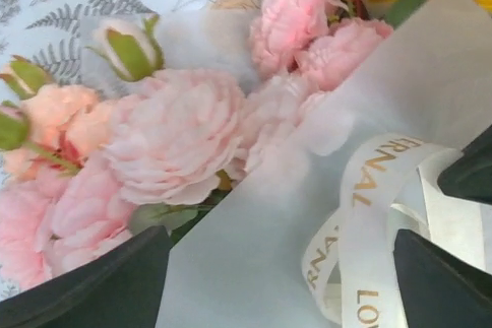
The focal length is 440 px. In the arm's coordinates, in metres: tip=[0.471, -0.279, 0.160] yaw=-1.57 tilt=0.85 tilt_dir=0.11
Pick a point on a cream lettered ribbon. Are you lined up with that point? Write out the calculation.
Cream lettered ribbon: at (352, 243)
Where the gripper would land, going straight down: (299, 216)
Error right in the image ≈ 0.025 m
Error up in the image ≈ -0.009 m
Image right, in the arm's axes = (cos(yaw), sin(yaw)) = (cos(-1.57), sin(-1.57)) = (0.001, -1.000)
Image up, in the arm's axes = (-sin(yaw), cos(yaw)) = (1.000, 0.001)
Move = error right * image right + error up * image up = 0.025 * (0.001, -1.000) + (-0.009) * (1.000, 0.001) = (-0.009, -0.025) m
New position = tip + move = (0.471, -0.279) + (-0.009, -0.025) = (0.462, -0.304) m
Distance to move = sqrt((-0.009)^2 + (-0.025)^2) = 0.027 m
Lined up (within 0.02 m)? 0.027 >= 0.02, so no
